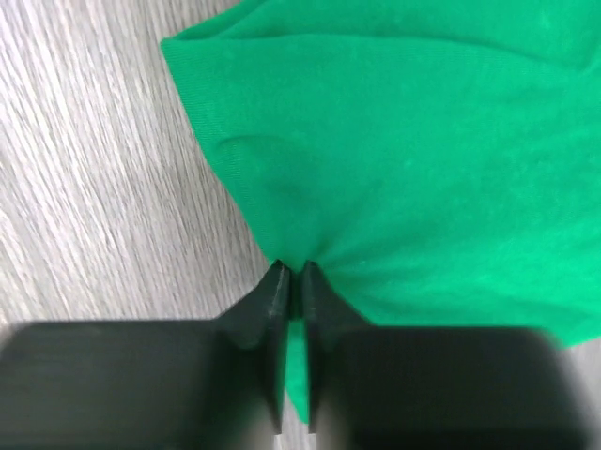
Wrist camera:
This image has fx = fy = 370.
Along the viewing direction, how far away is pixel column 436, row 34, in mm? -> 137 mm, roughly.
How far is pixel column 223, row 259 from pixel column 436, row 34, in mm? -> It comes to 123 mm.
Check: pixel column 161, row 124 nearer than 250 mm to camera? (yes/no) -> yes
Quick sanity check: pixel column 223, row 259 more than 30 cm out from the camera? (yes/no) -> no
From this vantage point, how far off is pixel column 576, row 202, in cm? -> I'd estimate 17.8 cm.
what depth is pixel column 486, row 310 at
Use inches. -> The depth is 7.6 in.
